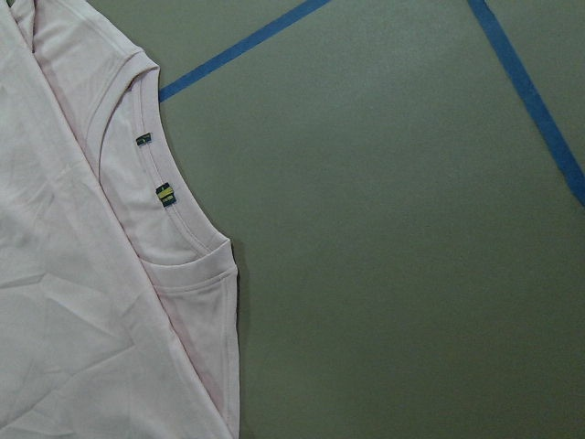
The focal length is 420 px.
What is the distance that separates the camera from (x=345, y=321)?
270 mm

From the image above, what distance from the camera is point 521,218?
9.69 inches

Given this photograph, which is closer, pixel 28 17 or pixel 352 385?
pixel 352 385

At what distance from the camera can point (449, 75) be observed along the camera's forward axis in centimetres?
26.6

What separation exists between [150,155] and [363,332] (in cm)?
20.6

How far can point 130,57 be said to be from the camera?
34.2 centimetres

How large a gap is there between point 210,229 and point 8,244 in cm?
19.2

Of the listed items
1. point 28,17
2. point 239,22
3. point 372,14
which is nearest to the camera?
point 372,14

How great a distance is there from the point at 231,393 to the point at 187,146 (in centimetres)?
18.0

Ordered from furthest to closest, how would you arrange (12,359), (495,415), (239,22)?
1. (12,359)
2. (239,22)
3. (495,415)

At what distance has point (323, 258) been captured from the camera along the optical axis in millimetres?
279

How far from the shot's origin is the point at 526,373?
23.7cm

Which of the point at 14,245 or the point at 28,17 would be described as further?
the point at 28,17

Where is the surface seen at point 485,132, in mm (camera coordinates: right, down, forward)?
(117, -52, 257)

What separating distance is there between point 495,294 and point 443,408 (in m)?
0.07

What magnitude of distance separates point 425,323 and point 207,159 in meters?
0.19

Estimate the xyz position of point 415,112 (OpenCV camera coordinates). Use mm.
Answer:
(78, -68, 270)

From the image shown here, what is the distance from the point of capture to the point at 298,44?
0.30 meters

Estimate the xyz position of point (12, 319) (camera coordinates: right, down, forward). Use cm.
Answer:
(-23.4, 8.4, 35.0)

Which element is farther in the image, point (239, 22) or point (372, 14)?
point (239, 22)

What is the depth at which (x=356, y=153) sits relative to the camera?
0.28 m

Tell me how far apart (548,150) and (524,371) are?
128 mm

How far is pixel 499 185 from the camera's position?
0.825 ft
